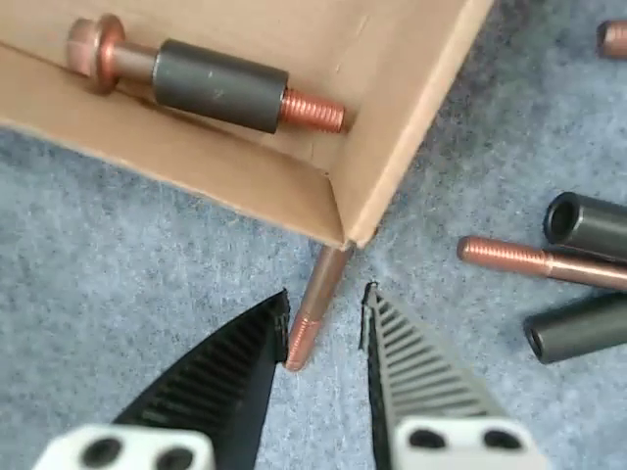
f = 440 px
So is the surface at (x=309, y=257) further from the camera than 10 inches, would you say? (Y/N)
N
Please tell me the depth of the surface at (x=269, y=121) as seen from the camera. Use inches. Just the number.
4.9
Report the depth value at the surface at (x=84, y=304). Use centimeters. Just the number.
17.0
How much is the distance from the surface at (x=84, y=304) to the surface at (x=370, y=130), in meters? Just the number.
0.128
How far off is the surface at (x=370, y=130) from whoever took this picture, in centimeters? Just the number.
11.5
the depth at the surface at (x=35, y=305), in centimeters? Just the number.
17.1
